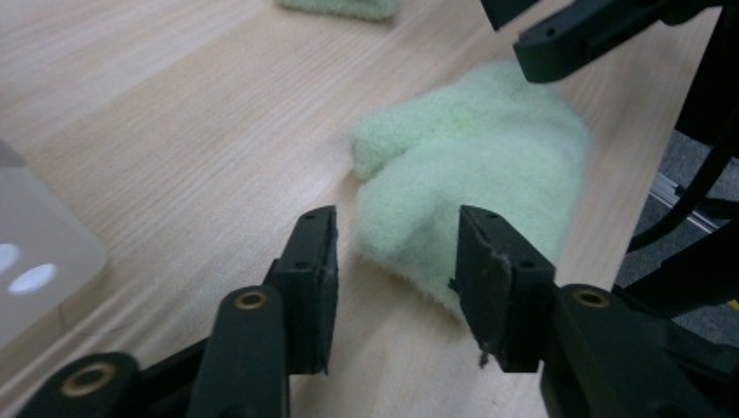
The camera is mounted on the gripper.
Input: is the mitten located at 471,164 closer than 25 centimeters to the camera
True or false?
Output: True
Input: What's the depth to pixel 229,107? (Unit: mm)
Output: 147 millimeters.
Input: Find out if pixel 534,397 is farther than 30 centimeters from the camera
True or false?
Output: False
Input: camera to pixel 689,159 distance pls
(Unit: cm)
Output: Somewhere near 126.1 centimeters.
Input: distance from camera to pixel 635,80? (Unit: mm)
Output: I'd say 211 millimeters.
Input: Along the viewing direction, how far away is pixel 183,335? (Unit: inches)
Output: It's 4.3 inches away.
